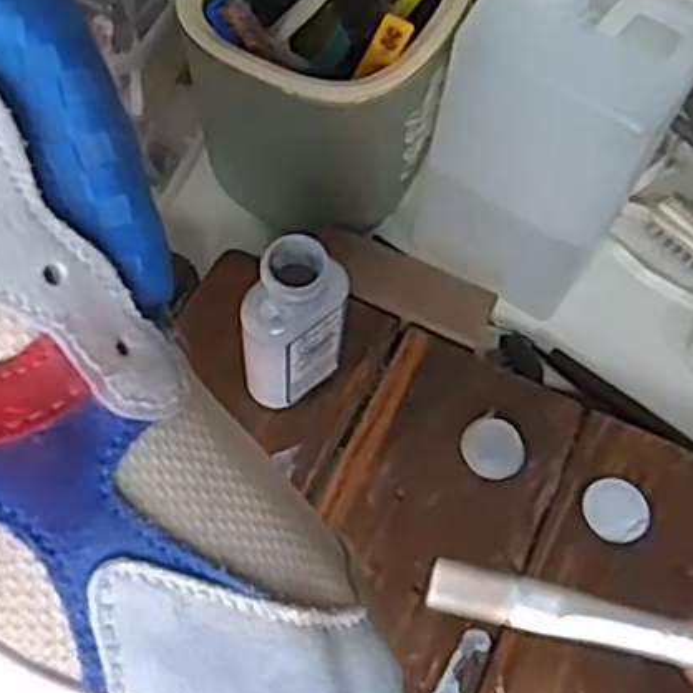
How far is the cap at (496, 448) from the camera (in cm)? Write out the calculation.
Opposite edges: (459, 448), (526, 448)
True size ≈ 3.0 cm
Size in the image = 526 − 459 = 67 px
Focal length ≈ 960 px
Distance from the camera = focal length × true size ÷ size in the image = 960 × 3.0 ÷ 67 = 43.0 cm
